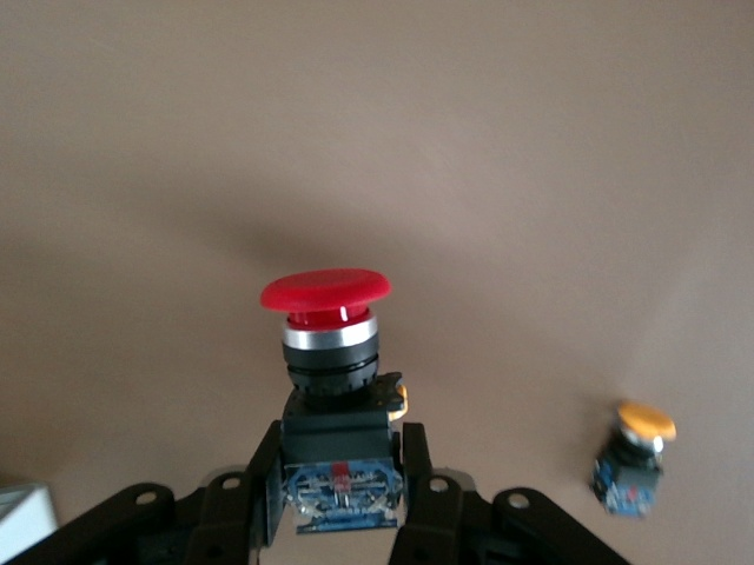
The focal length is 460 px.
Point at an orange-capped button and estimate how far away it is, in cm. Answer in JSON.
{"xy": [635, 452], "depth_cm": 33.5}
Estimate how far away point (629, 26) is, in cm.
29.3
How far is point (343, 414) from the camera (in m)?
0.14
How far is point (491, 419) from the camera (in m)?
0.35
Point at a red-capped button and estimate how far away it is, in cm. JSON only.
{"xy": [326, 291], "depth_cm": 13.4}
